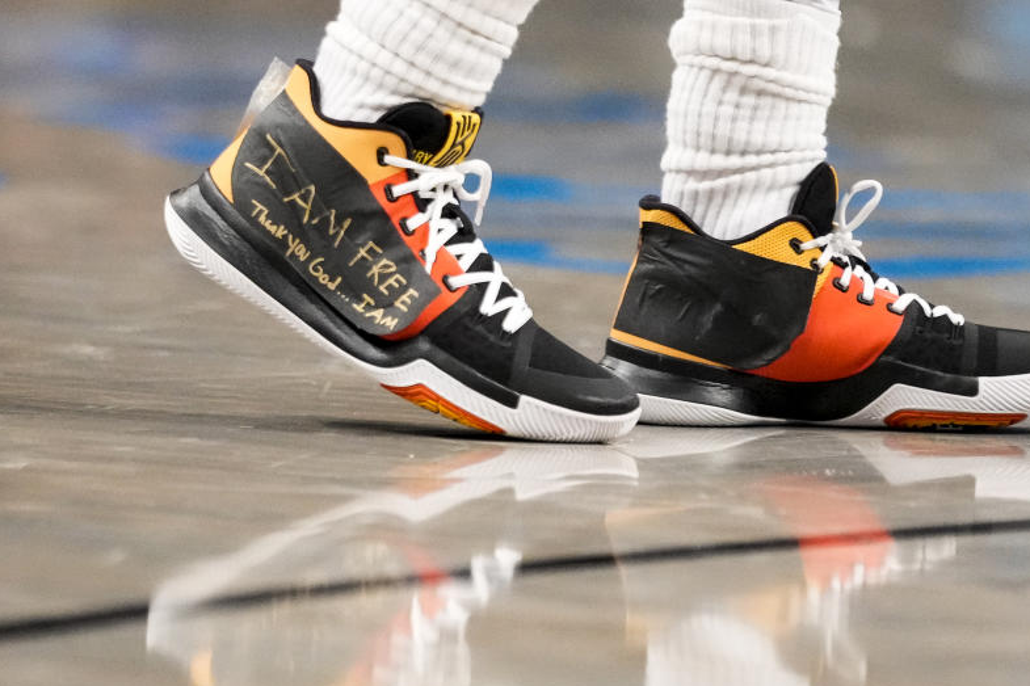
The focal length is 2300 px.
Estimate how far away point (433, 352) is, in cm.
132.9
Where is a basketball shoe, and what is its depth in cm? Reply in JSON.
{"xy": [815, 333], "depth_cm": 148.8}
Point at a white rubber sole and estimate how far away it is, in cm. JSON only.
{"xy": [416, 373], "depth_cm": 132.9}
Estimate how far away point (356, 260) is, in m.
1.33
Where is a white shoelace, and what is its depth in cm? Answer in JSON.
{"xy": [449, 227], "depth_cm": 134.3}
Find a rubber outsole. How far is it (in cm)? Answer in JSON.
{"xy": [881, 408], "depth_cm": 151.4}
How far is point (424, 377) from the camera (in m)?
1.33
